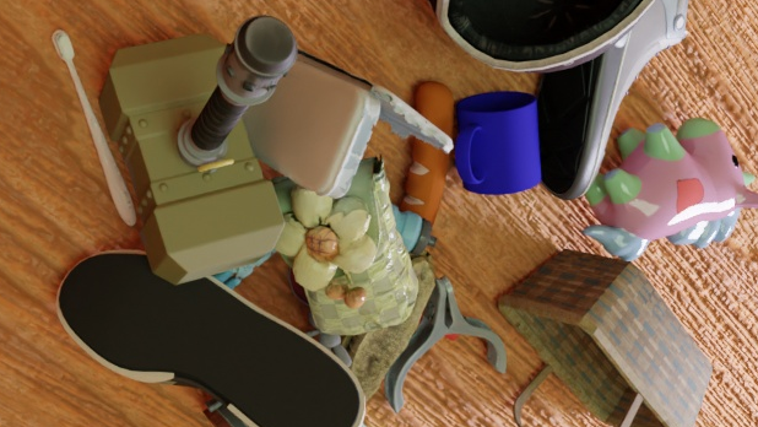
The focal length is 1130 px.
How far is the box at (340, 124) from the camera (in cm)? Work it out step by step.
Edge pixels: (298, 53), (448, 152)
Physical size parallel to the image plane ~ 15.4 cm
Size in the image = sqrt((448 - 298)**2 + (152 - 53)**2) = 180 px
Depth = focal length * physical size / size in the image = 1130 * 15.4 / 180 = 96.7 cm
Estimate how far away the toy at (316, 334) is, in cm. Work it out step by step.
Edge pixels: (290, 286), (352, 362)
Physical size parallel to the image plane ~ 9.6 cm
Size in the image = sqrt((352 - 290)**2 + (362 - 286)**2) = 98 px
Depth = focal length * physical size / size in the image = 1130 * 9.6 / 98 = 110.7 cm
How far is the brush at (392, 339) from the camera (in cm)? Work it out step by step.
Edge pixels: (430, 256), (354, 379)
Physical size parallel to the image plane ~ 14.7 cm
Size in the image = sqrt((430 - 354)**2 + (379 - 256)**2) = 145 px
Depth = focal length * physical size / size in the image = 1130 * 14.7 / 145 = 114.6 cm
